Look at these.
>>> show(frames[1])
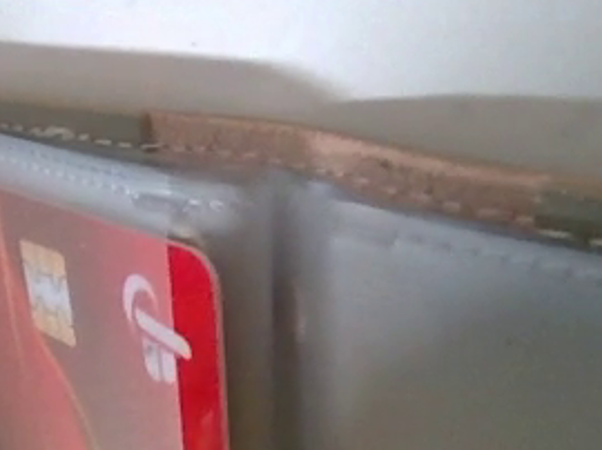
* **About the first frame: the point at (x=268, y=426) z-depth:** 7.8 cm
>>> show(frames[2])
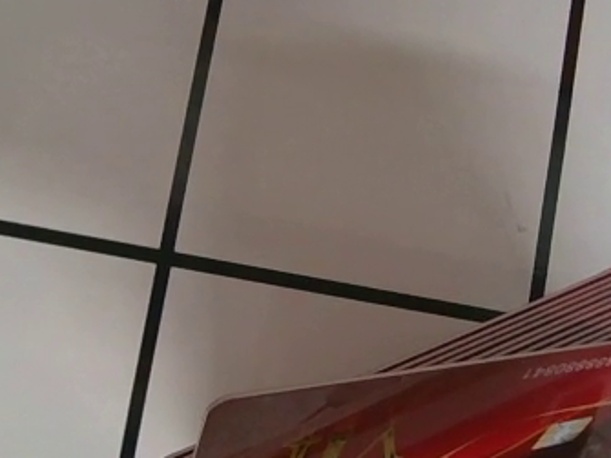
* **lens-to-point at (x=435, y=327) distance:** 19.3 cm
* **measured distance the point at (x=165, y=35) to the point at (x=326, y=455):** 12.6 cm
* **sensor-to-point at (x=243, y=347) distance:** 18.9 cm
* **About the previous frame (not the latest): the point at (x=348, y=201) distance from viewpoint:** 6.8 cm
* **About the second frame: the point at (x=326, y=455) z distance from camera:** 11.6 cm
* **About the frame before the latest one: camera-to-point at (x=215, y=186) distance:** 7.4 cm
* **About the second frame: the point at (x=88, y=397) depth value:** 18.4 cm
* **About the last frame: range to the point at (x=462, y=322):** 19.3 cm
